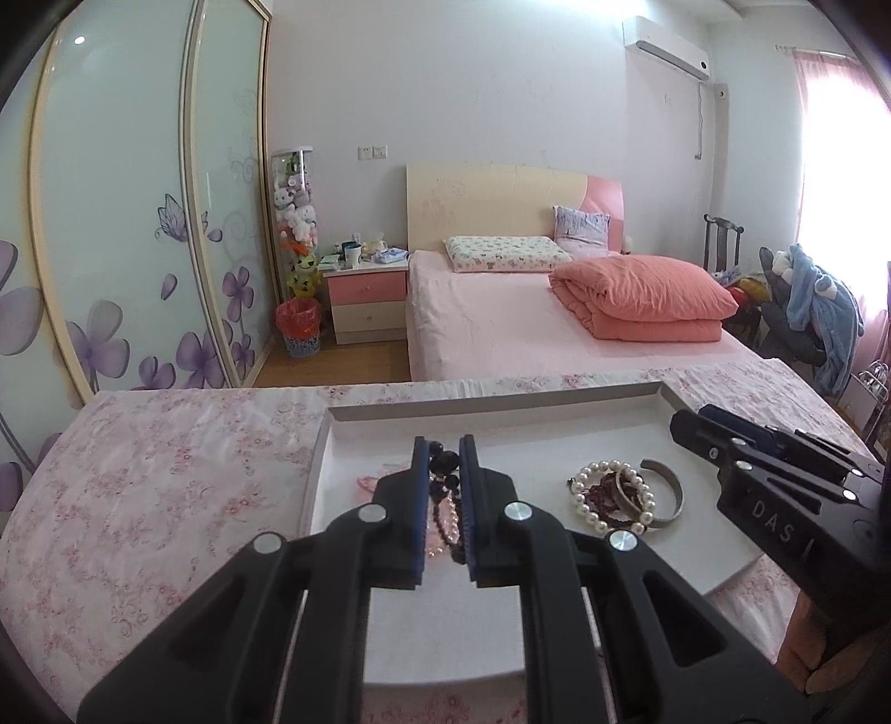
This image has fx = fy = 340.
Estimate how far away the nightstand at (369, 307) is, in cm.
192.9
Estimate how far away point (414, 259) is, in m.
1.833
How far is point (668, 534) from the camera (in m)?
0.183
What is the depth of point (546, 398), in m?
0.285
